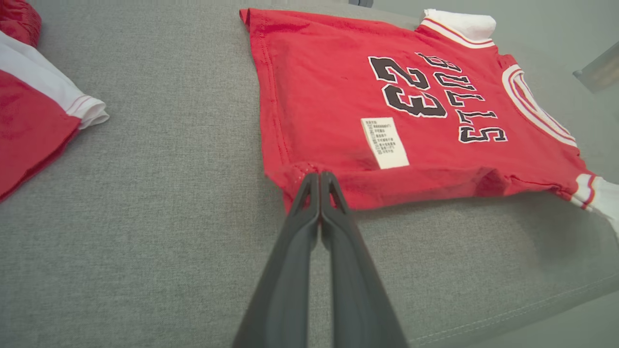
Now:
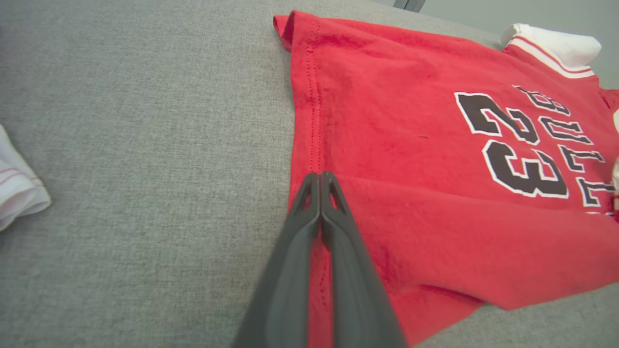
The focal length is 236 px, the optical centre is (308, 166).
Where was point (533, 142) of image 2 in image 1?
[423, 88]
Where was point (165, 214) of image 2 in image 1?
[177, 123]
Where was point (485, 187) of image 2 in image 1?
[380, 111]
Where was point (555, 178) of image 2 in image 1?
[435, 106]
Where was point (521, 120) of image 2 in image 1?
[416, 74]
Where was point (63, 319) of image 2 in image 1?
[123, 173]
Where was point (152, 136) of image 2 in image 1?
[165, 84]
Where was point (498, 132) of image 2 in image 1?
[395, 80]
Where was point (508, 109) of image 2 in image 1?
[407, 68]
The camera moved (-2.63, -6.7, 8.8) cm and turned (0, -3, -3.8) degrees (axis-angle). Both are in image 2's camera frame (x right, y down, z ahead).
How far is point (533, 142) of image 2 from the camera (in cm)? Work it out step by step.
Same point in image 1: (423, 88)
Lens distortion: too large to triangulate
Depth ~ 18.9 cm
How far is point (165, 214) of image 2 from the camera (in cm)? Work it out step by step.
Same point in image 1: (177, 123)
Lens distortion: small
Corrected for the turn = (177, 123) rotated by (0, 3, 3.8) degrees = (196, 116)
Parallax in y = 116 - 214 = -98 px
Pixels from centre = 116 - 166 = -50 px
Depth = (focal length * move down - pixels from centre * move ahead) / parallax = (236 * (-6.7) - (-50) * 8.8) / (-98) = (-1581.2 - (-440)) / (-98) = -1141.2 / (-98) = 11.6 cm
